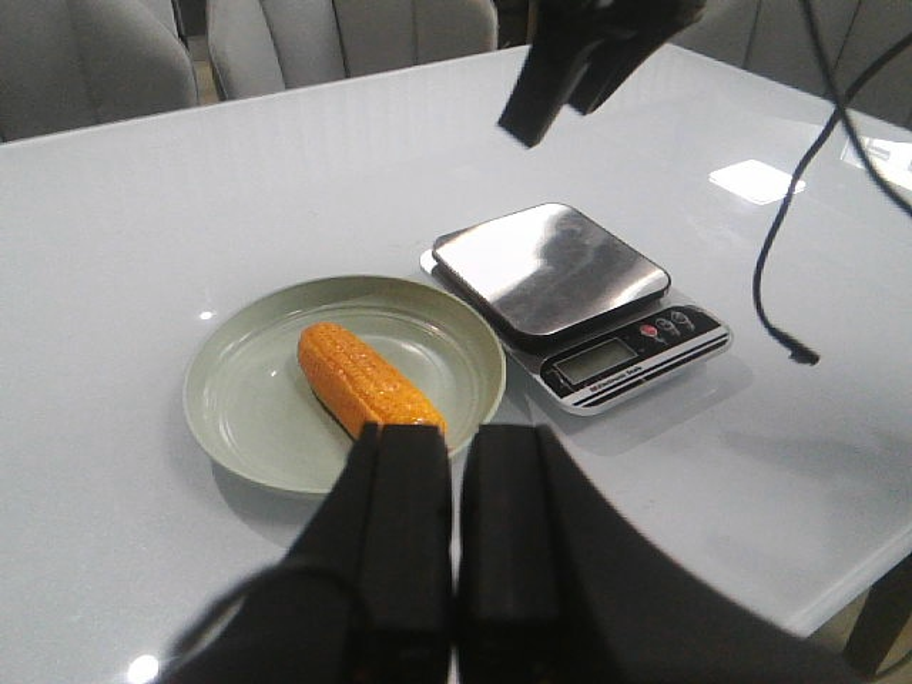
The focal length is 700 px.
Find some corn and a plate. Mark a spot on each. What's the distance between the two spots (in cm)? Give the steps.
Corn: at (366, 381), depth ≈ 40.2 cm
Plate: at (248, 398), depth ≈ 43.7 cm
Difference across the image ≈ 7.9 cm
Depth difference = 43.7 - 40.2 = 3.5 cm
Distance = √(difference across the image² + depth difference²) = √(7.9² + 3.5²) = 8.6 cm
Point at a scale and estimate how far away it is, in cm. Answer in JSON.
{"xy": [556, 271], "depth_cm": 50.6}
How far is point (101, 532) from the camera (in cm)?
37.4
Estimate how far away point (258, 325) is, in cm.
48.2
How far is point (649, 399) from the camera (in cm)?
45.8
